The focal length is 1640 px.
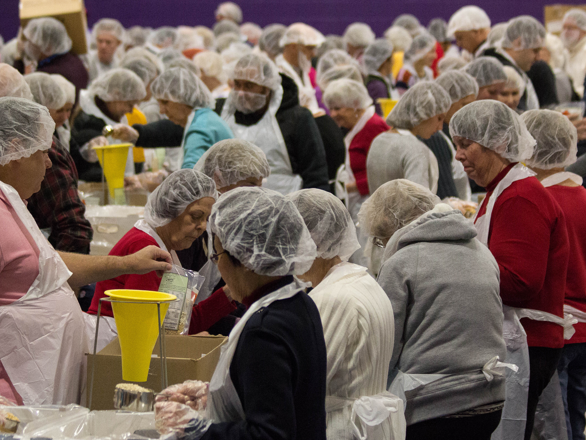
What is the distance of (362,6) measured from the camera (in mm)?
24352

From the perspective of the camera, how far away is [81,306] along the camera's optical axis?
7.98m

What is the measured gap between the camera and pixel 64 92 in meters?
8.91

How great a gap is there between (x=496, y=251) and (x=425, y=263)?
67cm

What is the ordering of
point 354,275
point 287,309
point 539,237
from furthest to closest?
1. point 539,237
2. point 354,275
3. point 287,309

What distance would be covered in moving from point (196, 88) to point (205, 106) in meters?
0.23

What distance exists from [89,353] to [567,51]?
42.9 feet

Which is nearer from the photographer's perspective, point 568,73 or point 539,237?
point 539,237

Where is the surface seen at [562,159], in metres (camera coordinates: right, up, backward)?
(1.09, 0.25, -6.67)

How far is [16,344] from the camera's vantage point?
4.75 m

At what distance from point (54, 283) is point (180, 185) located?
0.98 metres

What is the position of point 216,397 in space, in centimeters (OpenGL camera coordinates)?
(-18, -41, -378)

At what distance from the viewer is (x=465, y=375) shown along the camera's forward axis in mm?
5083

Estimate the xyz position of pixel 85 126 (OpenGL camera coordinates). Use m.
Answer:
(-1.33, 0.60, -10.53)

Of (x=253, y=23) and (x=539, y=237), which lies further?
(x=253, y=23)

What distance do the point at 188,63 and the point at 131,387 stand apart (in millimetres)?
7518

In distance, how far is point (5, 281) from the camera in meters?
4.73

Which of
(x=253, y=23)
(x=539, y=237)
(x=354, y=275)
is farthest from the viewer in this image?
(x=253, y=23)

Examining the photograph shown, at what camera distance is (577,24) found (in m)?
16.8

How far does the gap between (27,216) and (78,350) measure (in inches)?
18.7

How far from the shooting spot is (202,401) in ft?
13.1

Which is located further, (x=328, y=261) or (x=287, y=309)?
(x=328, y=261)

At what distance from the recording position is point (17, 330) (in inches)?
187
